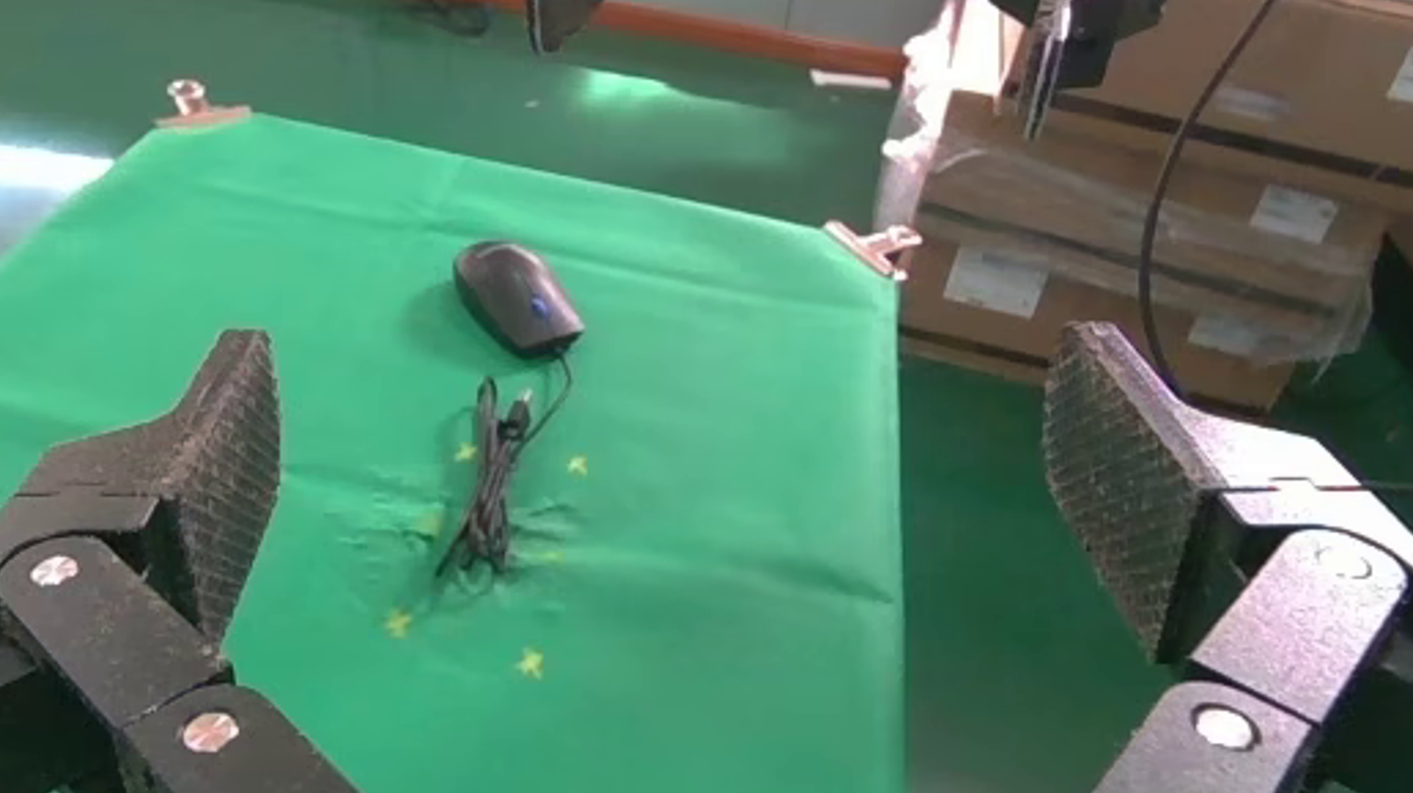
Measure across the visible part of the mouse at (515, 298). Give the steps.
True span: about 6.0 cm
Edges: (483, 328), (550, 267)
Apparent span = sqrt((550 - 483)^2 + (328 - 267)^2) = 91 px
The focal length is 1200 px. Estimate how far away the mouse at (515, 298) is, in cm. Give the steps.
Distance from the camera = focal length * true span / apparent span = 1200 * 6.0 / 91 = 79.1 cm
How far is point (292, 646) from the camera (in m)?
0.556
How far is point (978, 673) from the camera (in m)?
1.527
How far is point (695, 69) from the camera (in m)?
2.919
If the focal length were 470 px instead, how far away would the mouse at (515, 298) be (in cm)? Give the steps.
Distance from the camera = focal length * true span / apparent span = 470 * 6.0 / 91 = 31.0 cm
